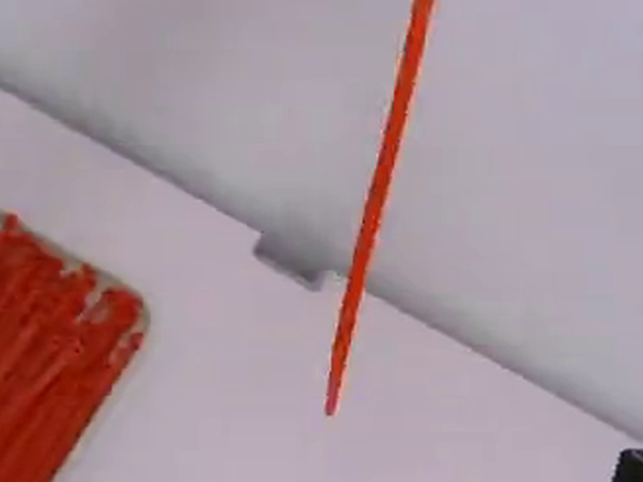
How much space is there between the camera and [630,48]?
52.6cm

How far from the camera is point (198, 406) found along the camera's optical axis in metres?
0.525

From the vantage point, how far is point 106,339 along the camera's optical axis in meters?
0.510

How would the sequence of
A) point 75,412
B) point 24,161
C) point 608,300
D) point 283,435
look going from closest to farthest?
point 75,412 → point 283,435 → point 24,161 → point 608,300

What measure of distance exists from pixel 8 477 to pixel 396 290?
14.67 inches

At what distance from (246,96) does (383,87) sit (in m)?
0.111

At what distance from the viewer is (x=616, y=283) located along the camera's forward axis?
25.02 inches

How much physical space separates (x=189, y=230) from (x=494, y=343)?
28.8cm

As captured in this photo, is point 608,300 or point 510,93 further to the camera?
point 608,300

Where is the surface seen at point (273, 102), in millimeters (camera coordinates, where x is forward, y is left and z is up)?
(612, 39, 110)

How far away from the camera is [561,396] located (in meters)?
0.717

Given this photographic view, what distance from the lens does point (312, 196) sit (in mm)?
656

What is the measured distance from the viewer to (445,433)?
607 mm

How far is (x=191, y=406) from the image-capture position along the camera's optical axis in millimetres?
522

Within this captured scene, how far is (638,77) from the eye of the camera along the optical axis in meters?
0.536

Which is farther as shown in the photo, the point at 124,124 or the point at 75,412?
the point at 124,124

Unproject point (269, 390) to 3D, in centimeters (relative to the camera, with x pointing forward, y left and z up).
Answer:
(56.0, 3.8, -10.8)

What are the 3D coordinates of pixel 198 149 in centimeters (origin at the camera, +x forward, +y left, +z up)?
(65.4, 10.6, 7.8)

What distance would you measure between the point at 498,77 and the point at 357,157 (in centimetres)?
12.7

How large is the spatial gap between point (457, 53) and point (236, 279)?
0.789 feet

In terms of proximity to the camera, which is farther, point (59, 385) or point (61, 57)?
point (61, 57)

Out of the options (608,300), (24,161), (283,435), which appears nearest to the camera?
(283,435)

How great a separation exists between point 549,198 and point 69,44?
406mm
